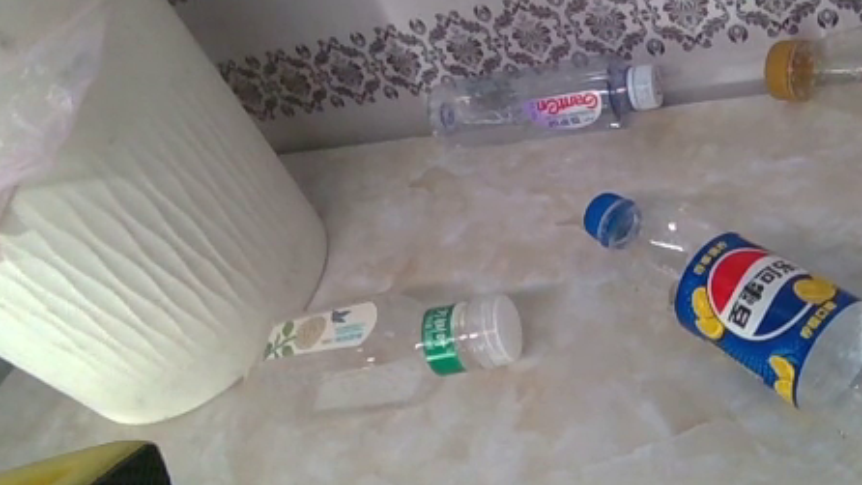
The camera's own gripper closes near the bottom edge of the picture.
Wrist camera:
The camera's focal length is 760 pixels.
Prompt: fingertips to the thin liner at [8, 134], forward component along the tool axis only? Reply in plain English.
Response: Close to 27.9 cm.

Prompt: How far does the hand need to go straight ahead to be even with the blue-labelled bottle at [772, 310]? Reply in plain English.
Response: 21.6 cm along the approach axis.

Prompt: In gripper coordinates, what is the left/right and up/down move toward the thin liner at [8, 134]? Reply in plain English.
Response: In the tool frame, pointing the fingers straight at the thin liner at [8, 134] calls for a shift of 26.1 cm to the left and 6.4 cm down.

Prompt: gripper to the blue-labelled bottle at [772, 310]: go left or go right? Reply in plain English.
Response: Right, I think.

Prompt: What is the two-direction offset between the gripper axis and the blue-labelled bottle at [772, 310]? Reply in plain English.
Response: It's 10.5 cm to the right and 12.5 cm down in the gripper's frame.

